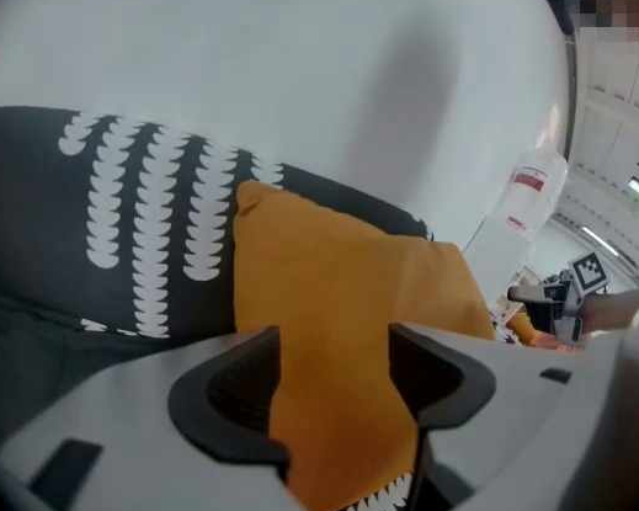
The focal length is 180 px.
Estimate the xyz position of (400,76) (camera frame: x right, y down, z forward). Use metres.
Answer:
(0.135, -0.310, 0.219)

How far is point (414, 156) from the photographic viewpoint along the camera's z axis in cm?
33.9

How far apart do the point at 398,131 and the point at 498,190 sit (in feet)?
2.556

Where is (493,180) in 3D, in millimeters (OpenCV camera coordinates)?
(723, -303, 545)

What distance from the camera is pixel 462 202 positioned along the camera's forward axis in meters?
0.528

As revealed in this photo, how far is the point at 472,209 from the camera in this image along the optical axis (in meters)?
0.593

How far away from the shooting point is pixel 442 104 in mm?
273

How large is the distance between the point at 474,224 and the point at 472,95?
60.7 cm

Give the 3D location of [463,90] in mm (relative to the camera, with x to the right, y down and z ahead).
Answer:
(334, -387, 260)

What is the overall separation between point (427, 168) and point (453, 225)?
0.354m

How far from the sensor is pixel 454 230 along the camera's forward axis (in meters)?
0.628

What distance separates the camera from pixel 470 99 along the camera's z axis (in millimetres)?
280

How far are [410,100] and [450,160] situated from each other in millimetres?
226

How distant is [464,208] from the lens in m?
0.561

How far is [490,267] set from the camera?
705 millimetres

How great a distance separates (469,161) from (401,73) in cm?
38.3

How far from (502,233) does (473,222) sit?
0.191m

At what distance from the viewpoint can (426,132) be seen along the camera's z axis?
12.12 inches
